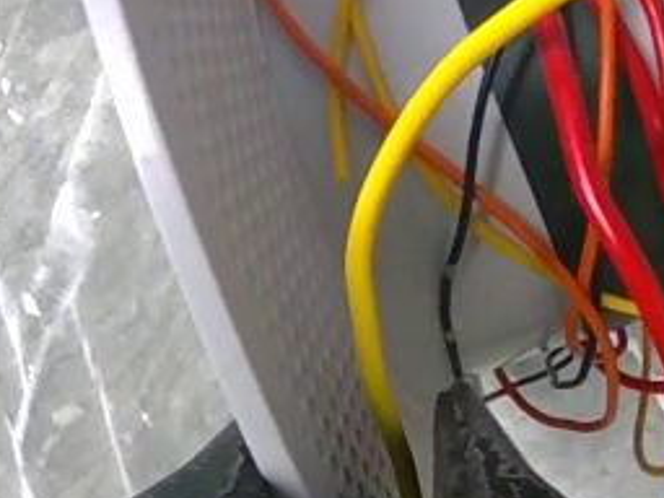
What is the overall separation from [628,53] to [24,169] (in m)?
0.210

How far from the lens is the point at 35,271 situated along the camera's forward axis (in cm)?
32.0

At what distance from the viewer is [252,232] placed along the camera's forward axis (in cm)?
12.2

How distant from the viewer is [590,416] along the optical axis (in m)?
0.292

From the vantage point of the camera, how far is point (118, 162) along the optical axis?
0.313 metres

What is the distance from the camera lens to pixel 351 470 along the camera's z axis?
4.94 inches

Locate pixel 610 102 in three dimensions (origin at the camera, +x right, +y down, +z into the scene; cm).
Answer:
(3.8, -2.0, 15.0)

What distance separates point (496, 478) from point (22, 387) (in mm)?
241

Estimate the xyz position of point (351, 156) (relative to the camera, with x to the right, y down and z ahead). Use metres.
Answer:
(0.003, -0.013, 0.164)

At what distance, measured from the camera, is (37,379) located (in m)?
0.323

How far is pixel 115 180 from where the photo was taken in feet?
1.028

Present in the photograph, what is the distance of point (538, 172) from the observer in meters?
0.155

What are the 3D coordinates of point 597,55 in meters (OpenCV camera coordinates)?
(0.036, -0.026, 0.149)

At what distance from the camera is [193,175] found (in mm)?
112
